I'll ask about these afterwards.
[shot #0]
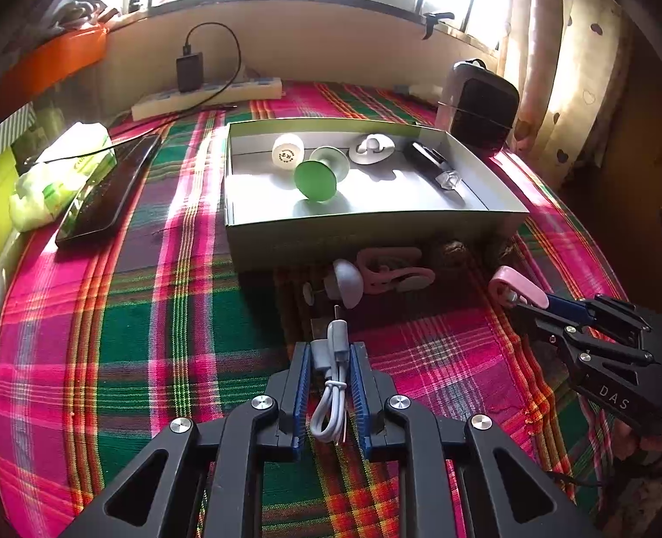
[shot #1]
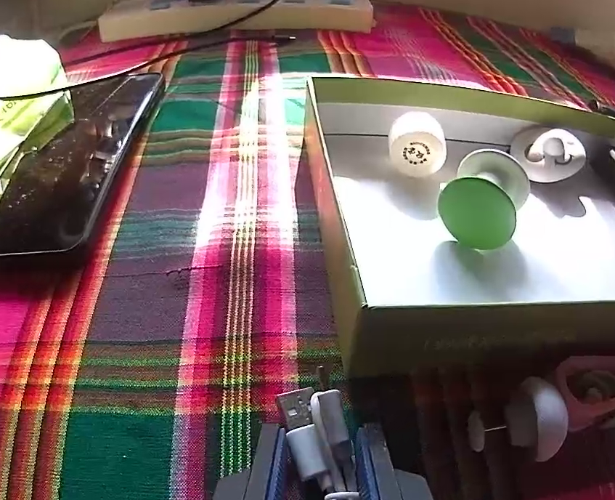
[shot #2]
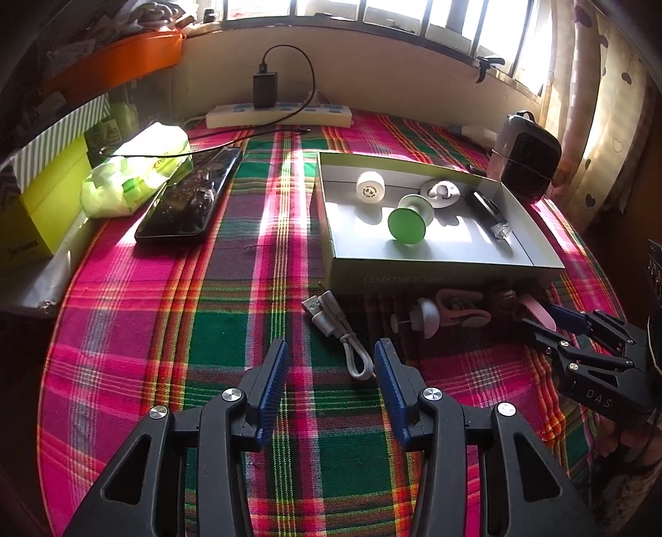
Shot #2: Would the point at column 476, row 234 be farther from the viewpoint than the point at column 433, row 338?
yes
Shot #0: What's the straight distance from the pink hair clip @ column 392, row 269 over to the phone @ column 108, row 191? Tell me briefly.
About 24.6 centimetres, straight-line.
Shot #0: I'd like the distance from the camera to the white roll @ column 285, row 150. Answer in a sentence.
It's 20.7 centimetres away.
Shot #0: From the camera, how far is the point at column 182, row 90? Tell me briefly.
31.7 centimetres.
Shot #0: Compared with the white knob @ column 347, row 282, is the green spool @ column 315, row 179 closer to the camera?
no
